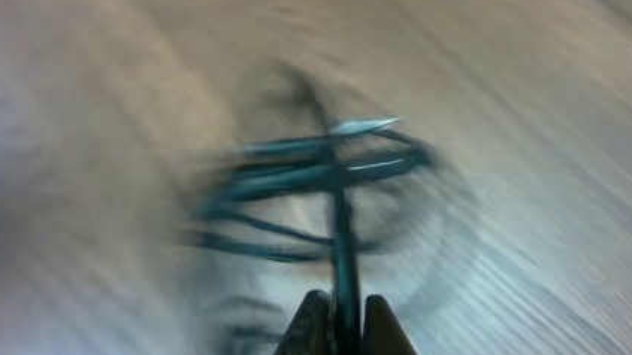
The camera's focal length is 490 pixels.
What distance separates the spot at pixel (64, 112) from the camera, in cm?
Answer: 49.8 cm from the camera.
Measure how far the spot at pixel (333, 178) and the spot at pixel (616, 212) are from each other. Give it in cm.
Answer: Roughly 25.6 cm in a straight line.
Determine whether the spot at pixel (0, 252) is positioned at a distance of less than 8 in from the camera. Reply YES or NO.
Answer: NO.
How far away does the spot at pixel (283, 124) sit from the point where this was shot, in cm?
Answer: 47.0 cm, roughly.
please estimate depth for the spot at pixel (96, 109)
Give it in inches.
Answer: Around 19.5 in.
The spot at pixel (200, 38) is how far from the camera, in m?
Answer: About 0.507 m.
